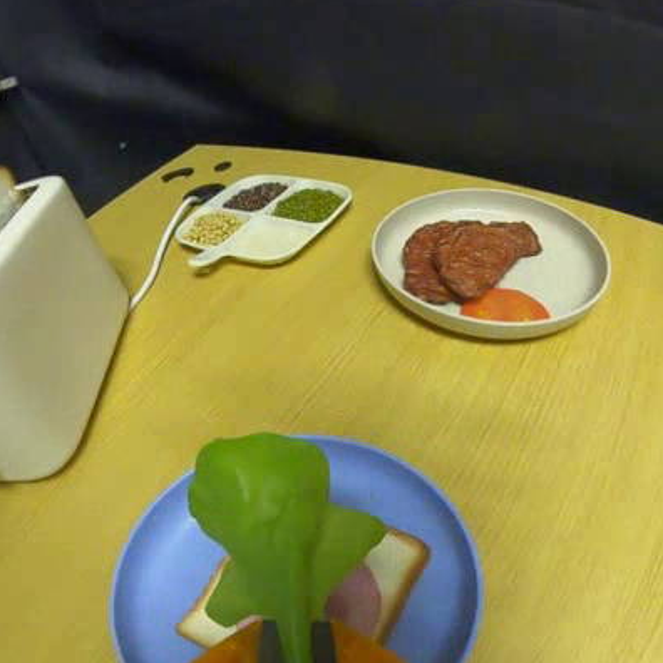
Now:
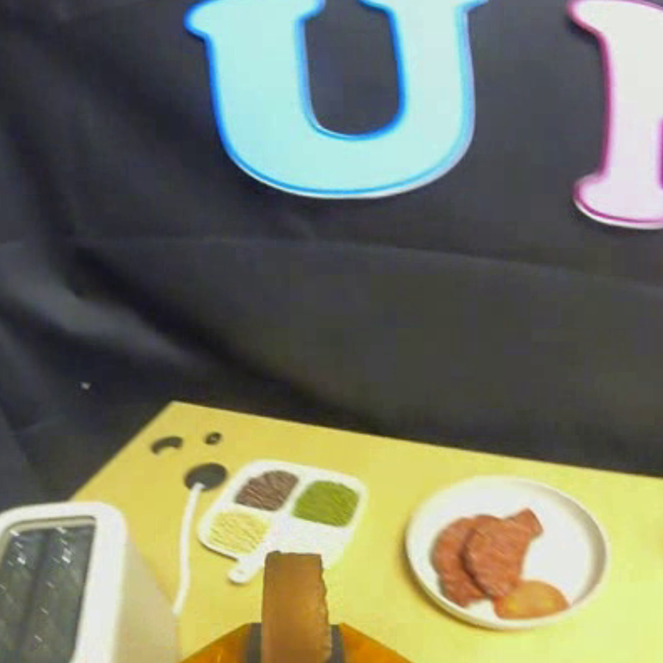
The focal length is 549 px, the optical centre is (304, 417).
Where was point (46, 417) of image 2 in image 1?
[85, 176]
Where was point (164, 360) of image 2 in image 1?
[189, 111]
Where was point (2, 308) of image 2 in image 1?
[41, 88]
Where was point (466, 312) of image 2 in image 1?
[462, 40]
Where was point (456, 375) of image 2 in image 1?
[462, 105]
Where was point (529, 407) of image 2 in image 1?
[543, 141]
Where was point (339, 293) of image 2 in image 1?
[336, 30]
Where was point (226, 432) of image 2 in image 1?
[237, 161]
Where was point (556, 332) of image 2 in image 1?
[560, 60]
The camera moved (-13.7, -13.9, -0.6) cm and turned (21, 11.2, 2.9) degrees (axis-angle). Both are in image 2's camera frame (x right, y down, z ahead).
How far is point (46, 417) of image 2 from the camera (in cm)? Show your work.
In image 1: (85, 176)
Lens distortion: too large to triangulate
Depth by eye ≈ 93.2 cm
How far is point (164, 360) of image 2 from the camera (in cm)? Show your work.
In image 1: (189, 111)
Lens distortion: too large to triangulate
Depth by eye ≈ 82.1 cm
